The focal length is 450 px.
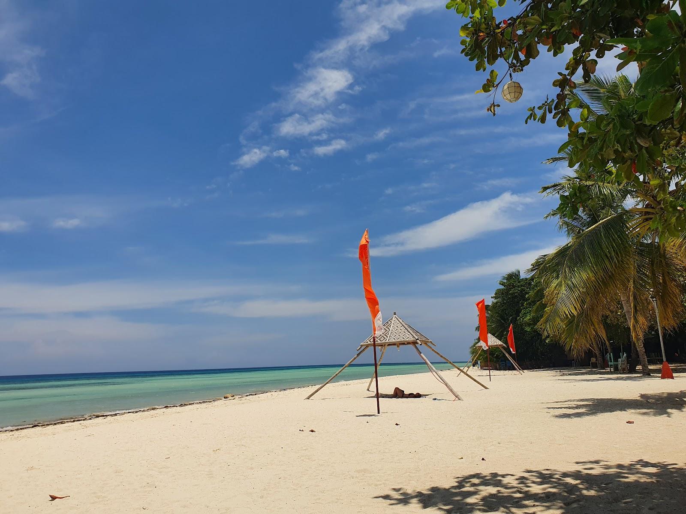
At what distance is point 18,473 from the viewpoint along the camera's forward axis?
23.8 ft

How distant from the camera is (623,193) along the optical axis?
13133 mm

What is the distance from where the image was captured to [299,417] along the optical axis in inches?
455

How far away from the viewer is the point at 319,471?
20.6 feet

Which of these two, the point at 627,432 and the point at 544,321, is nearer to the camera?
the point at 627,432

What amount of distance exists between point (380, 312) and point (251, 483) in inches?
216

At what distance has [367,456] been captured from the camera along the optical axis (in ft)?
22.9

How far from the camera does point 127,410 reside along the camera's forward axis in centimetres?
2038

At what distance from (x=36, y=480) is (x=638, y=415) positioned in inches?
416

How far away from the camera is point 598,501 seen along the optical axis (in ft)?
14.3

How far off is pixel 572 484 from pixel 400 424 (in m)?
5.06

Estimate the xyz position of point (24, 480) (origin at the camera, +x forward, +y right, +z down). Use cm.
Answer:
(679, -480, 337)

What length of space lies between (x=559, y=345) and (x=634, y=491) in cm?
3255

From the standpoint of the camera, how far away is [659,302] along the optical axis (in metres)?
10.4

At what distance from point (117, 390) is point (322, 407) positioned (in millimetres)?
31523

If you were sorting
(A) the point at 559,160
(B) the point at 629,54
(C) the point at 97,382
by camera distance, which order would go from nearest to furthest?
(B) the point at 629,54 < (A) the point at 559,160 < (C) the point at 97,382

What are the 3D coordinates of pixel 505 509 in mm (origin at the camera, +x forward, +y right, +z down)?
(4355, 1571, 2442)

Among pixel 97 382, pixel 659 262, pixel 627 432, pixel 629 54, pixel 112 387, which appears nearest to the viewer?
pixel 629 54

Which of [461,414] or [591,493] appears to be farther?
[461,414]

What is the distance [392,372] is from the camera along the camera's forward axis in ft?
200

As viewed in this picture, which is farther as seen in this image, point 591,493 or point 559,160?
point 559,160

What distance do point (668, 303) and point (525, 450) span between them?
6.23m

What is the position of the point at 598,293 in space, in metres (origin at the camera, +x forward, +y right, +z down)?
(10.83, 6.15, 0.87)
